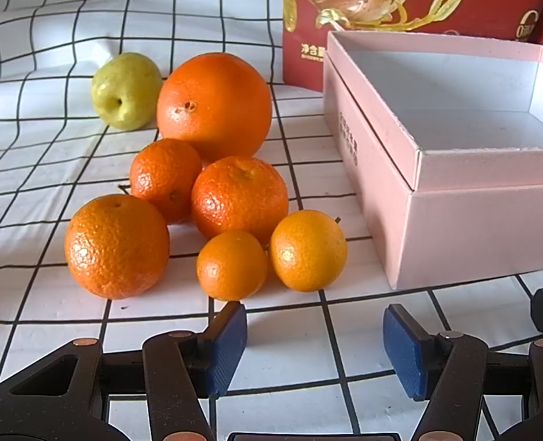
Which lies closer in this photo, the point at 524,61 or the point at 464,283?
the point at 464,283

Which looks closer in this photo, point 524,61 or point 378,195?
point 378,195

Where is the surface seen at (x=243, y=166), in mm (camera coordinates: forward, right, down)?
(197, -13, -24)

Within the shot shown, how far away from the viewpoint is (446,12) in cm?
29.9

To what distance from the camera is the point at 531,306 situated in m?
0.159

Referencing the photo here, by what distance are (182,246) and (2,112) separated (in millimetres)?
261

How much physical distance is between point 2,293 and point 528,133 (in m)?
0.378

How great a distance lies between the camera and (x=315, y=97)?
1.205 ft

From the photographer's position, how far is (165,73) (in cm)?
36.5

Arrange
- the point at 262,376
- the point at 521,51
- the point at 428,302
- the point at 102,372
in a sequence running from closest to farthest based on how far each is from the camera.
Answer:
the point at 102,372
the point at 262,376
the point at 428,302
the point at 521,51

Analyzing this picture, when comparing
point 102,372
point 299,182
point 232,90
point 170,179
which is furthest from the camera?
point 299,182

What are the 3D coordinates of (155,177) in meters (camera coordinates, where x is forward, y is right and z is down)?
(0.203, -0.056, -0.020)

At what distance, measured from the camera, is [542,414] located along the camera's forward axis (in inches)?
2.32

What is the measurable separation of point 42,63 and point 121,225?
0.281m

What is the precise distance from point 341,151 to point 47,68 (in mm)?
287

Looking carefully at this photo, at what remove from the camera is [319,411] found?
139 mm

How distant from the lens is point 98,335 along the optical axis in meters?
0.169

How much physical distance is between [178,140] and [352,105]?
0.311ft

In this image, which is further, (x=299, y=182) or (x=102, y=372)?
(x=299, y=182)

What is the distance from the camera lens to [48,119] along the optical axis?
34.6 centimetres

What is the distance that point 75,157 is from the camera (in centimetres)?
30.1

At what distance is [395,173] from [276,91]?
240 millimetres

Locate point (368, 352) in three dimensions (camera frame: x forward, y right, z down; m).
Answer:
(0.157, 0.036, 0.051)
